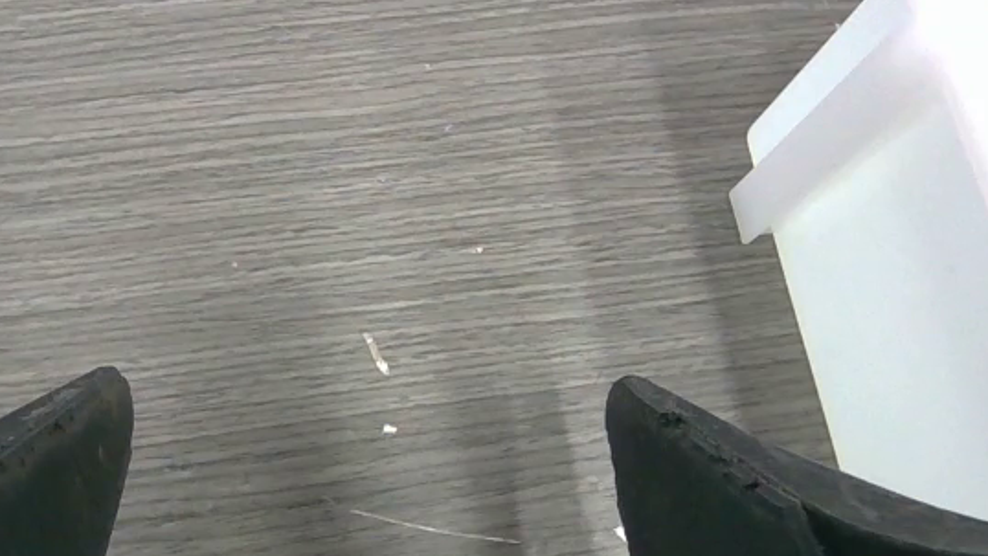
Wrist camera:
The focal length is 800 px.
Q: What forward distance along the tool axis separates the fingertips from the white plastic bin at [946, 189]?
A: 0.7 in.
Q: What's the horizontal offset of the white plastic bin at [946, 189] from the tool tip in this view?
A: 3.9 in right.
